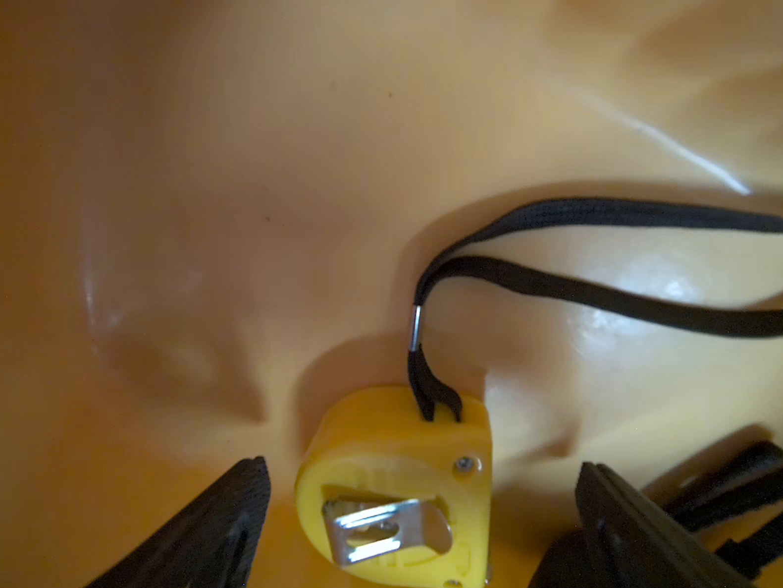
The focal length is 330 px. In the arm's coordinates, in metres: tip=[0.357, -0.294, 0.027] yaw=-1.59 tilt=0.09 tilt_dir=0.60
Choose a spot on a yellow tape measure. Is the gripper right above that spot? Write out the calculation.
Yellow tape measure: pixel (376, 448)
Going straight down, the gripper lands at: (427, 480)
Gap right in the picture: about -0.011 m
Gap up in the picture: about 0.023 m
Picture right, in the arm's axes = (cos(yaw), sin(yaw)) = (cos(-1.59), sin(-1.59)) = (-0.019, -1.000)
Picture up, in the arm's axes = (-sin(yaw), cos(yaw)) = (1.000, -0.019)
Move = gap right * picture right + gap up * picture up = -0.011 * (-0.019, -1.000) + 0.023 * (1.000, -0.019) = (0.023, 0.011) m
New position = tip + move = (0.357, -0.294) + (0.023, 0.011) = (0.380, -0.283) m
Length of the move = sqrt(0.023^2 + 0.011^2) = 0.025 m
Lined up (within 0.02 m)? 0.025 >= 0.02, so no
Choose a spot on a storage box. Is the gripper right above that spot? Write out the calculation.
Storage box: pixel (222, 205)
Going straight down, the gripper lands at: (427, 480)
Gap right in the picture: about -0.048 m
Gap up in the picture: about 0.071 m
Picture right, in the arm's axes = (cos(yaw), sin(yaw)) = (cos(-1.59), sin(-1.59)) = (-0.019, -1.000)
Picture up, in the arm's axes = (-sin(yaw), cos(yaw)) = (1.000, -0.019)
Move = gap right * picture right + gap up * picture up = -0.048 * (-0.019, -1.000) + 0.071 * (1.000, -0.019) = (0.072, 0.047) m
New position = tip + move = (0.357, -0.294) + (0.072, 0.047) = (0.429, -0.247) m
Length of the move = sqrt(0.072^2 + 0.047^2) = 0.086 m
Lined up (within 0.02 m)? 0.086 >= 0.02, so no
